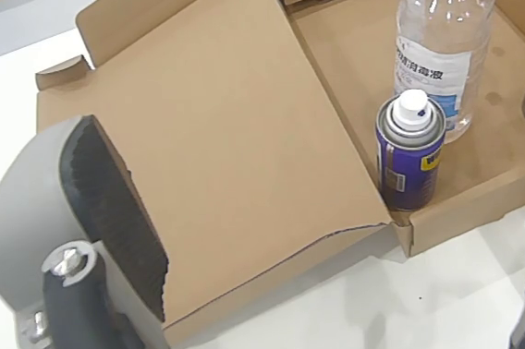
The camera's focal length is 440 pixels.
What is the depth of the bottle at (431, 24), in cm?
27.4
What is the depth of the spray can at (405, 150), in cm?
27.7
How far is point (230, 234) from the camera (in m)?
0.305
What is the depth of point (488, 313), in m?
0.297
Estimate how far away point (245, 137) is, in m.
0.342
